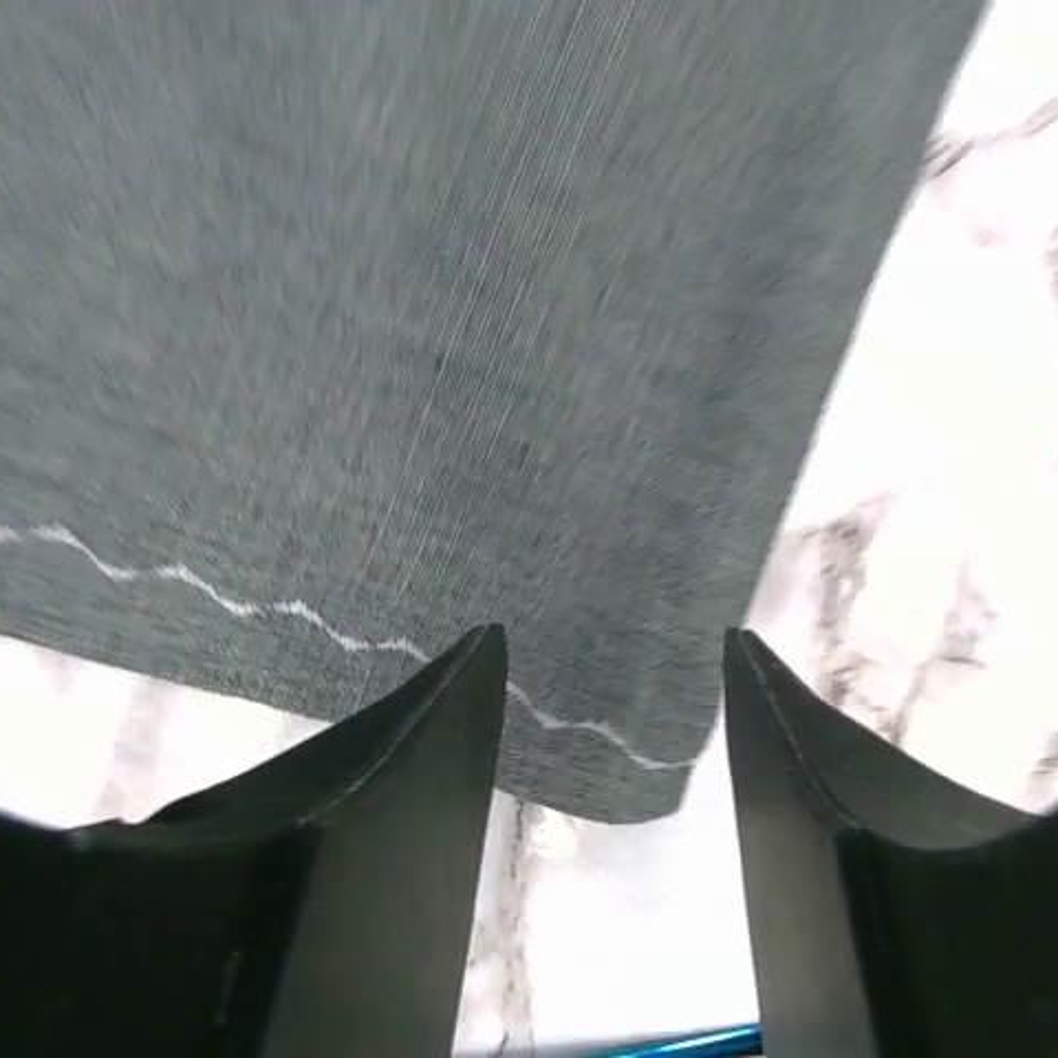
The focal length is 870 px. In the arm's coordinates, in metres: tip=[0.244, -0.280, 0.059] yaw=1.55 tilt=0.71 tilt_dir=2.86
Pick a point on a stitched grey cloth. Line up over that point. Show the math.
Stitched grey cloth: pixel (375, 329)
Spot straight below the gripper: (580, 590)
Offset right in the image ≈ -0.040 m
Offset up in the image ≈ 0.055 m
Image right, in the arm's axes = (cos(yaw), sin(yaw)) = (cos(1.55), sin(1.55)) = (0.021, 1.000)
Image up, in the arm's axes = (-sin(yaw), cos(yaw)) = (-1.000, 0.021)
Move = offset right × image right + offset up × image up = -0.040 × (0.021, 1.000) + 0.055 × (-1.000, 0.021) = (-0.056, -0.039) m
Target = tip + move = (0.244, -0.280) + (-0.056, -0.039) = (0.188, -0.319) m
Distance to move = √((-0.056)² + (-0.039)²) = 0.068 m
Already lined up (within 0.02 m)? 0.068 ≥ 0.02, so no
